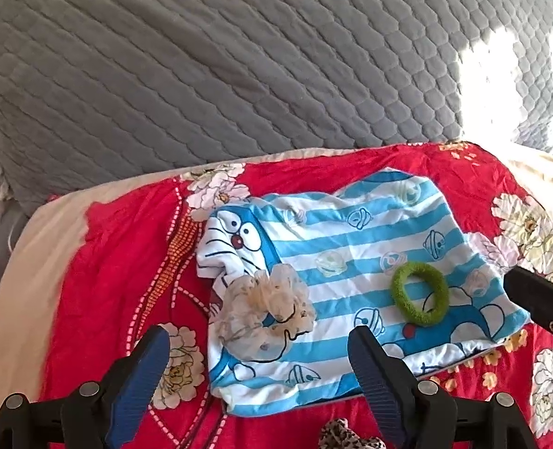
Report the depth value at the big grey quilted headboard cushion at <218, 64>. Roughly 43.3 centimetres.
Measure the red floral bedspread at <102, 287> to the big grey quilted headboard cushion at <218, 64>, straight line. Looks like 39.5 centimetres.
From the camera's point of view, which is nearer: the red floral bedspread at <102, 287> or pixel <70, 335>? I'd say pixel <70, 335>.
